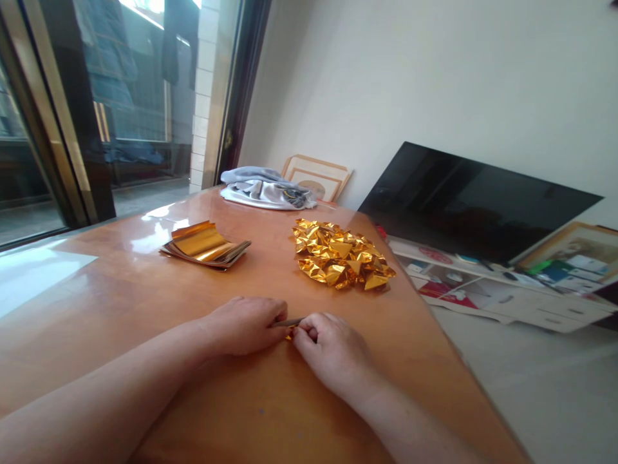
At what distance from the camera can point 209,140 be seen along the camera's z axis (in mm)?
1225

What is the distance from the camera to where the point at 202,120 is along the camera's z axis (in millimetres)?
1179

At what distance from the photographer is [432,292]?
181.4 cm

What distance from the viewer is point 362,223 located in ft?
3.703

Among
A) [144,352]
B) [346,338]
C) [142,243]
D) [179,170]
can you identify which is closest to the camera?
[144,352]

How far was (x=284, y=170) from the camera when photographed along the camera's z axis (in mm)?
1572

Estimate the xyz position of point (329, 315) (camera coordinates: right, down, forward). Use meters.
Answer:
(0.031, 0.172, 0.315)

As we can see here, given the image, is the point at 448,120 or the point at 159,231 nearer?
the point at 159,231

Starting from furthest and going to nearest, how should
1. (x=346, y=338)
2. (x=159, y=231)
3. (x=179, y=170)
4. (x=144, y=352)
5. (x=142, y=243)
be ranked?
(x=179, y=170)
(x=159, y=231)
(x=142, y=243)
(x=346, y=338)
(x=144, y=352)

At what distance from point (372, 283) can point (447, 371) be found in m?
0.212

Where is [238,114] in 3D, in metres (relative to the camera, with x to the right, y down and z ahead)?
(-0.404, -0.872, 1.160)

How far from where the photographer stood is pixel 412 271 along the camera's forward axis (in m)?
1.603

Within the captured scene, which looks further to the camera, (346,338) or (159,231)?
(159,231)

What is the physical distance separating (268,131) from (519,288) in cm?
249.4

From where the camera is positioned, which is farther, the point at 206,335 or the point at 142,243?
the point at 142,243

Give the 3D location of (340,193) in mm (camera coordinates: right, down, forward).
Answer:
(230, -385, 1596)

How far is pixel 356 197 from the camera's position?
59.79 inches

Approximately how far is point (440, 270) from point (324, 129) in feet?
6.052

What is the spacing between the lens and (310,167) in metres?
1.566

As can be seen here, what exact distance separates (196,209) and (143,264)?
4.527ft

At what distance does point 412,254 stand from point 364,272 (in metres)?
1.172

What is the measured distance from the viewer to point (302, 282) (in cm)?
45.8

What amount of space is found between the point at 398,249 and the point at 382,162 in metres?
0.783
